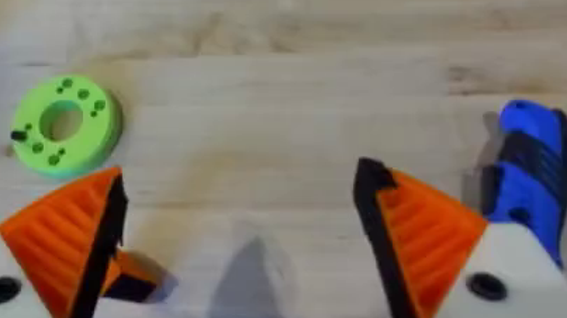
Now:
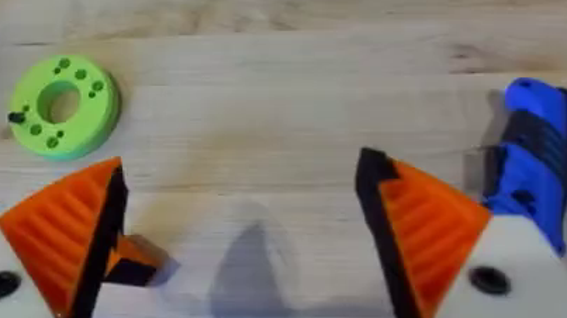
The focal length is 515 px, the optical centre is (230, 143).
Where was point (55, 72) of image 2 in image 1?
[58, 92]
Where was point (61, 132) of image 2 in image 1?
[62, 150]
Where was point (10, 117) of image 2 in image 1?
[12, 135]
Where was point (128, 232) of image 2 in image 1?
[128, 246]
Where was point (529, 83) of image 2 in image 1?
[524, 105]
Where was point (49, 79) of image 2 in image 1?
[52, 98]
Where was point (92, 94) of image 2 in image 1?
[93, 114]
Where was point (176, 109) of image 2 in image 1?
[177, 128]
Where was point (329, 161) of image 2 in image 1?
[328, 180]
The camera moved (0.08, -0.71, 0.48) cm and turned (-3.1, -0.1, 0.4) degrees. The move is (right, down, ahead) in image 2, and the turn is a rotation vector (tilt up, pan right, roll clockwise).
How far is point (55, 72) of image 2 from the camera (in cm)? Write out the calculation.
In image 1: (58, 92)
Lens distortion: small
Without the rotation = (58, 92) rotated by (3.1, 0.1, -0.4) degrees = (57, 65)
Shift in y = 65 - 72 = -7 px, too small to triangulate
Estimated depth ≈ 43.7 cm
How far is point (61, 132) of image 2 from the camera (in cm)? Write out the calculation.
In image 1: (62, 150)
Lens distortion: small
Without the rotation = (62, 150) rotated by (3.1, 0.1, -0.4) degrees = (63, 123)
Shift in y = 123 - 132 = -9 px, too small to triangulate
Estimated depth ≈ 42.0 cm
